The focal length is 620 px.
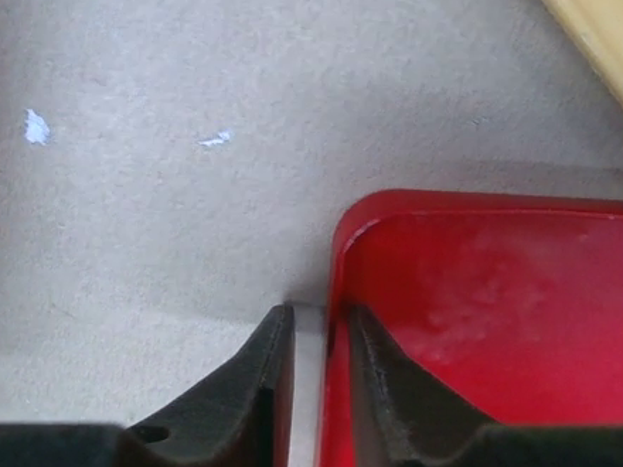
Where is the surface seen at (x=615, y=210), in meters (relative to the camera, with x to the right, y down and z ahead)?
(0.068, -0.005, 0.135)

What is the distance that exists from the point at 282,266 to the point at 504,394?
71 mm

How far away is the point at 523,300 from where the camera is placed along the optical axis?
0.149m

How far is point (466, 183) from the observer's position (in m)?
0.136

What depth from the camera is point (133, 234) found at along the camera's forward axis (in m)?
0.141

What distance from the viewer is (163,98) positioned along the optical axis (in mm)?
126

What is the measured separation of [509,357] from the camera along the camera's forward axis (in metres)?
0.158

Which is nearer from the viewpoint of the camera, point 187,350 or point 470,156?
point 470,156

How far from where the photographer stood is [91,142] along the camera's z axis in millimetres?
130

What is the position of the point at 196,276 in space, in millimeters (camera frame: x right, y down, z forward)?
(-27, 10, 147)

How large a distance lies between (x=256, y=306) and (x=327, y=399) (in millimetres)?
33

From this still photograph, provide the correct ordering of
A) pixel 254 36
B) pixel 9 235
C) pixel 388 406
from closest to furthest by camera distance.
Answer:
pixel 388 406 → pixel 254 36 → pixel 9 235

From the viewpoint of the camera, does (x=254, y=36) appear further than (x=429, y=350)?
No

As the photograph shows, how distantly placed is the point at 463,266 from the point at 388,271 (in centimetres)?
1.8

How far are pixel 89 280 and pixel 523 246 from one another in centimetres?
10.2

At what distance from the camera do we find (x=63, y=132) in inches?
5.08

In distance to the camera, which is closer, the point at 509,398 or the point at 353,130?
the point at 353,130

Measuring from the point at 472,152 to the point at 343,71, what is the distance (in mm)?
33

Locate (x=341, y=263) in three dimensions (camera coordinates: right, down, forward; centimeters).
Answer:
(0.7, 0.7, 13.7)

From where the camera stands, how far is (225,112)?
127 mm

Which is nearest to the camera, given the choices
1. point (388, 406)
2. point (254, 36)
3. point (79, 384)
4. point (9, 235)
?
point (388, 406)

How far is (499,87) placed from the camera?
12.5cm

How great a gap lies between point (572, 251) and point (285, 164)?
2.75 inches
